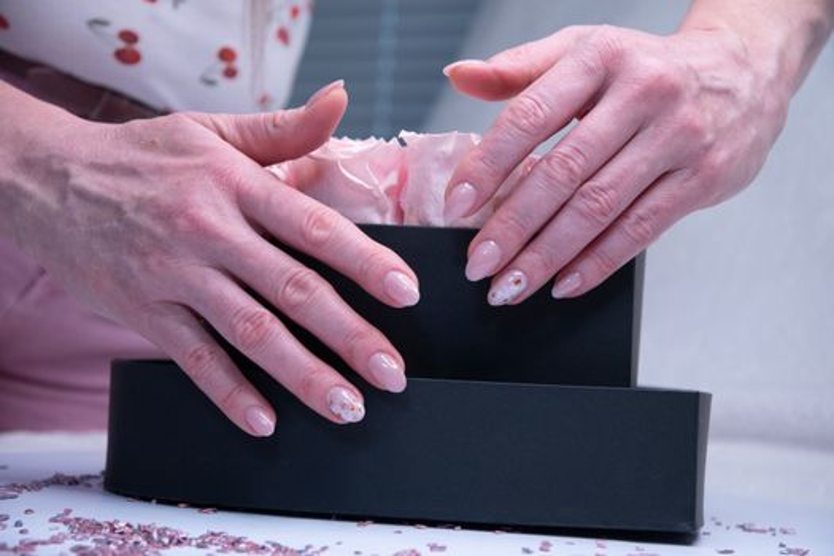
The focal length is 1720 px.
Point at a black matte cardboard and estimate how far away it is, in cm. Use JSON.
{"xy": [420, 453], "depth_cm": 75.7}
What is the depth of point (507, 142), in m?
0.774
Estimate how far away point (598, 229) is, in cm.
78.6
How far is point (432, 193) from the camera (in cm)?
79.3
